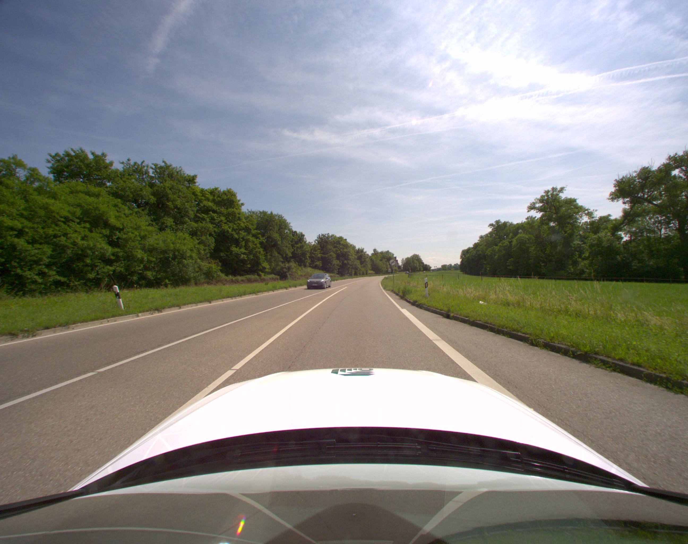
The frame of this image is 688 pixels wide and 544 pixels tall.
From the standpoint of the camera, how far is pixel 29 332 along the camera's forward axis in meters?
6.41

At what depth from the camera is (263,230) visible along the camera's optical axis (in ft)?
120

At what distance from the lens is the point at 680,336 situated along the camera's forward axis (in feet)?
13.1

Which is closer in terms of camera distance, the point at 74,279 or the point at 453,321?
the point at 453,321

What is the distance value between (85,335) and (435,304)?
1077 cm

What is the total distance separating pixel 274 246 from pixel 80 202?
26974mm

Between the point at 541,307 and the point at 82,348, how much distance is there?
11309mm

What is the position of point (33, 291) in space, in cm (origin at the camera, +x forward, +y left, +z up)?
(1187, 1457, -96)

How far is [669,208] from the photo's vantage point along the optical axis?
60815mm

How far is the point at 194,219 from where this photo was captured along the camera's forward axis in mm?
29718

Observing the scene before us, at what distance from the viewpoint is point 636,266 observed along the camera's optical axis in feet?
206

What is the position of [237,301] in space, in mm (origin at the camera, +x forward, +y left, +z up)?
(14563, 6290, -1720)

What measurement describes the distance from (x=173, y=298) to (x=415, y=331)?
12.2m

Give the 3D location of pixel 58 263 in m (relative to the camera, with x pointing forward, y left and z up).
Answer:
(12.89, 14.53, 0.35)

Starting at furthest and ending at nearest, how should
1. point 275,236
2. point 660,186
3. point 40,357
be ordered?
point 660,186 > point 275,236 > point 40,357

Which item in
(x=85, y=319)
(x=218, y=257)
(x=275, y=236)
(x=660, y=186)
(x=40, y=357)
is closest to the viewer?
(x=40, y=357)

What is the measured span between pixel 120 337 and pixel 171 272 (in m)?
14.7

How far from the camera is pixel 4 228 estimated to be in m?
10.9

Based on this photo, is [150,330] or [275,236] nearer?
[150,330]

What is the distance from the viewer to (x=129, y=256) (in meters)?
16.4

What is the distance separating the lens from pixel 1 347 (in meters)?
5.62

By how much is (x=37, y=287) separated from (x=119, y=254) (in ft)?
12.8
